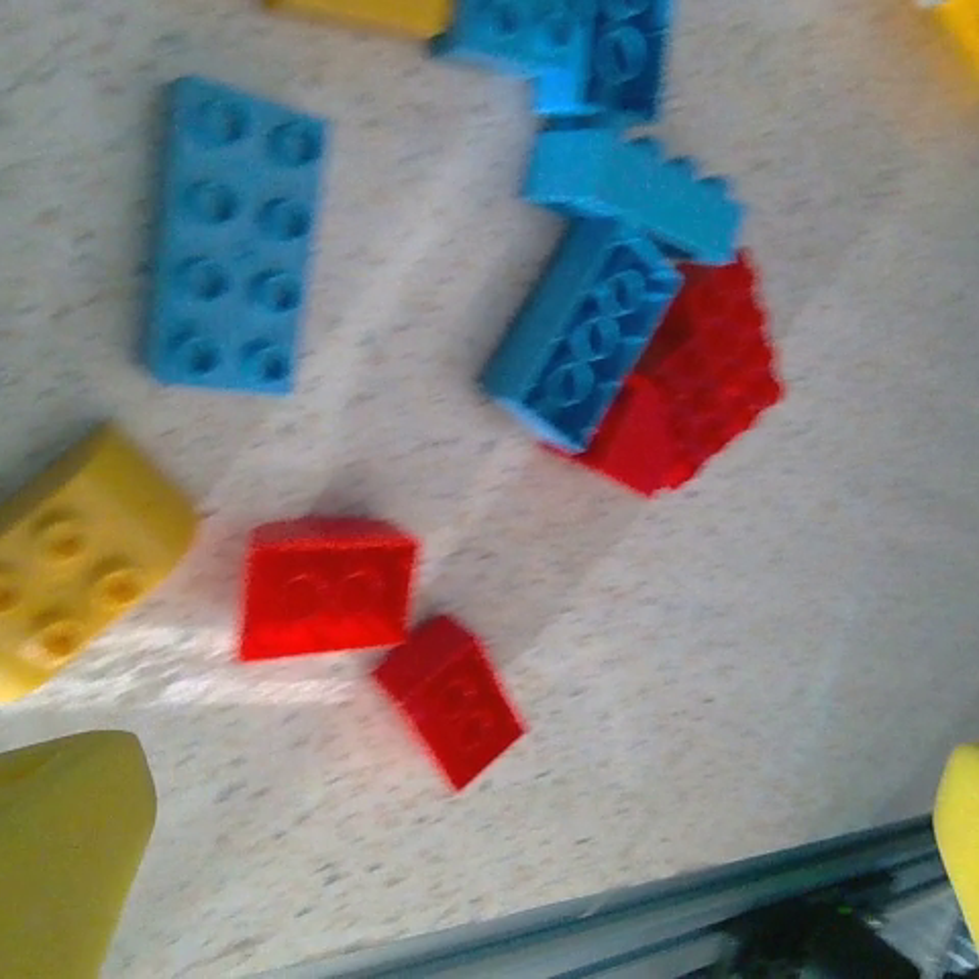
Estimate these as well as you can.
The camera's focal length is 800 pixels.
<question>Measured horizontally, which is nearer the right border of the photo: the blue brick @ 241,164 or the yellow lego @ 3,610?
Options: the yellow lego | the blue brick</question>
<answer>the blue brick</answer>
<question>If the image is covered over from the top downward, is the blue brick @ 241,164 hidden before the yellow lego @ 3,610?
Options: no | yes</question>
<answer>yes</answer>
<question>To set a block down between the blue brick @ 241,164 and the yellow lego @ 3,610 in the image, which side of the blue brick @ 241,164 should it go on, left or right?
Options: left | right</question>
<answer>left</answer>
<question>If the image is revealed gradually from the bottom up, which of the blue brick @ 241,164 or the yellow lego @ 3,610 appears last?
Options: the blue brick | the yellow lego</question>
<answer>the blue brick</answer>
